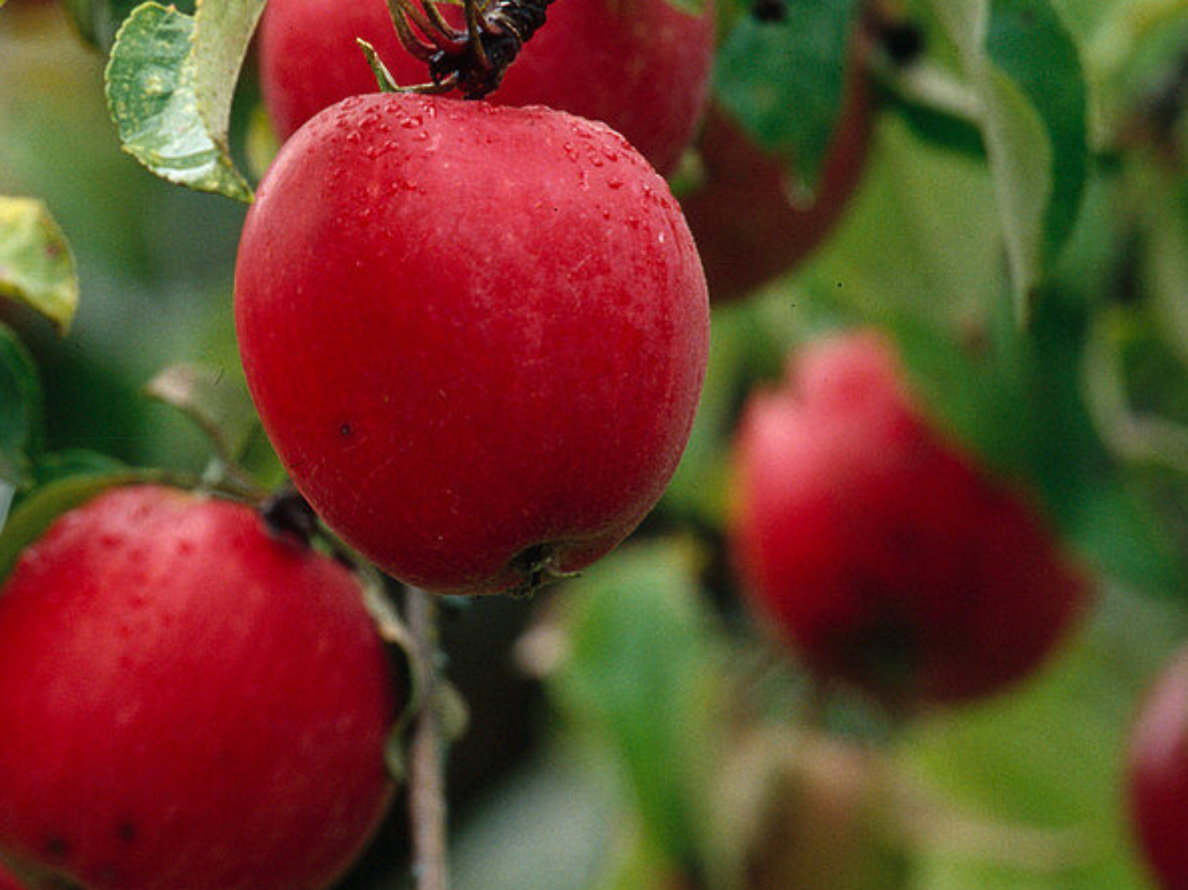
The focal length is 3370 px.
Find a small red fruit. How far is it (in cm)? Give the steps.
Pixel: (469, 333)
Edges: (355, 97), (579, 564)
Size in pixels = √((579 - 355)² + (564 - 97)²) = 518 px
Physical size ≈ 6.2 cm
Depth = focal length · physical size / size in pixels = 3370 · 6.2 / 518 = 40.3 cm
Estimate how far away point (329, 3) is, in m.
0.453
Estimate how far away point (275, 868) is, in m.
0.496
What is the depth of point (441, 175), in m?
0.399
